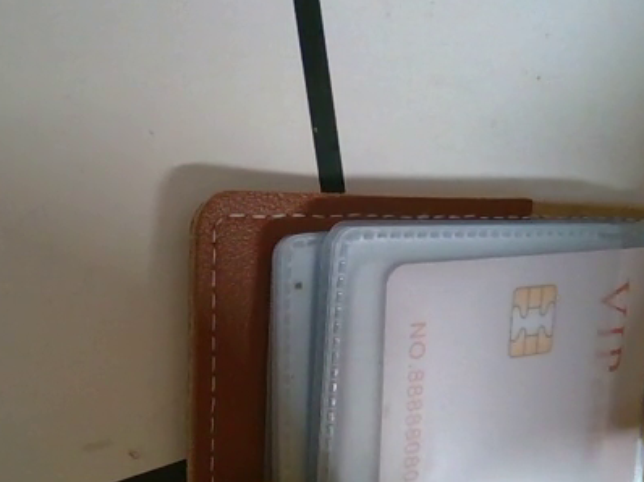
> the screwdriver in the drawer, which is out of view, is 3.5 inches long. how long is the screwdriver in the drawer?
3.5 inches
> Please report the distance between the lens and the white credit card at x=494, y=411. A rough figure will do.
10 cm
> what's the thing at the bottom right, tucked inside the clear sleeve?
a pale vip card
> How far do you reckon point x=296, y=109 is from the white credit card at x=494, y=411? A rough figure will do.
5 cm
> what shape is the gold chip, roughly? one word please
rectangle
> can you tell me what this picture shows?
an open brown card holder with clear plastic sleeves and a pale card inside, lying on a light surface with dark lines.
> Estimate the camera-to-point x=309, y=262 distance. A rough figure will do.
9 cm
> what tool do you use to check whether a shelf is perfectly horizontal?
a spirit level
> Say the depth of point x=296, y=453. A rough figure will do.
9 cm
